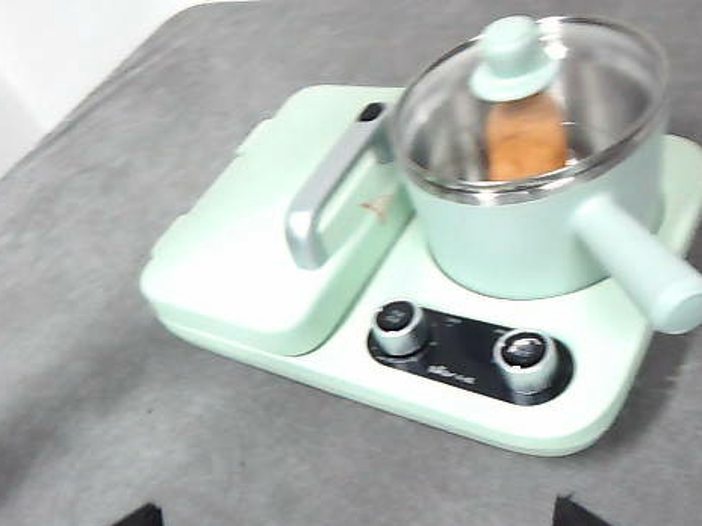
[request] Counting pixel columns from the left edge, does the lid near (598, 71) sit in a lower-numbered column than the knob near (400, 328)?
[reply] no
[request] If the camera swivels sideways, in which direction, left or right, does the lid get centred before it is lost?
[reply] right
